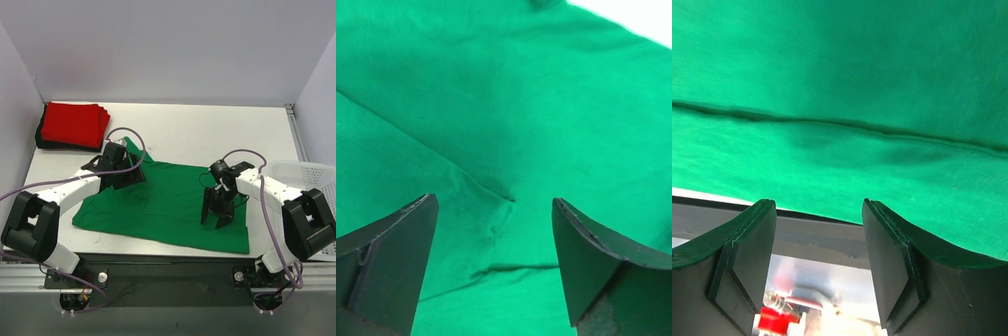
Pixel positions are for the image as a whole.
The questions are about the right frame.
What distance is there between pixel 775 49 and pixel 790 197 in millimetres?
130

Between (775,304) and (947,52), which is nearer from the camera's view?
(947,52)

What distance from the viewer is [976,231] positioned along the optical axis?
199mm

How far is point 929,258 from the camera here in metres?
0.068

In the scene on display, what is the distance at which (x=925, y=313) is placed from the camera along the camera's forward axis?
68 mm

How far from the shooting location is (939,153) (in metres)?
0.146

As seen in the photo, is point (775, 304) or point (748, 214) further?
point (775, 304)

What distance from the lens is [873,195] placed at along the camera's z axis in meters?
0.196

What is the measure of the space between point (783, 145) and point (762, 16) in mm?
80

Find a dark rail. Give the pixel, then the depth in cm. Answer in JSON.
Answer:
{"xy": [680, 217], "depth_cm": 34.3}

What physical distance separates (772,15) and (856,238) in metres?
0.222

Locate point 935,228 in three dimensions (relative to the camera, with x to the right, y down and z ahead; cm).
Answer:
(7.1, 4.5, 20.9)

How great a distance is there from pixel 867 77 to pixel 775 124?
0.196ft

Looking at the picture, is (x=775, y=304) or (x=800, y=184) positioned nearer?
(x=800, y=184)

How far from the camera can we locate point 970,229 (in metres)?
0.200

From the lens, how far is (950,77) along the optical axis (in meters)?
0.112

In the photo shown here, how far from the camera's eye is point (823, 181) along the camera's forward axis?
0.643 feet

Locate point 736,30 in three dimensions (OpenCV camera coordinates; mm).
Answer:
(-42, -56, 109)
